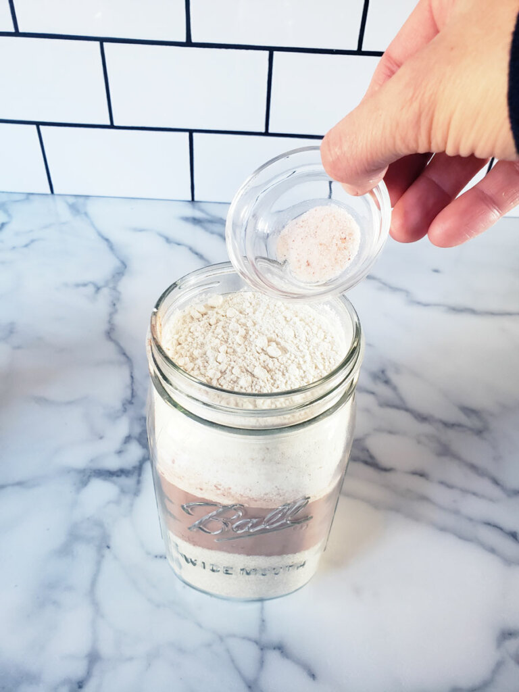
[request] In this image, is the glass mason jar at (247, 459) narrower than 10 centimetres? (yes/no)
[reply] Yes
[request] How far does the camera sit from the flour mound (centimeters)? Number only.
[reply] 38.0
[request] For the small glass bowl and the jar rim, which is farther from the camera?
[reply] small glass bowl
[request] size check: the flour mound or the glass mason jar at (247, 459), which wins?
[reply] glass mason jar
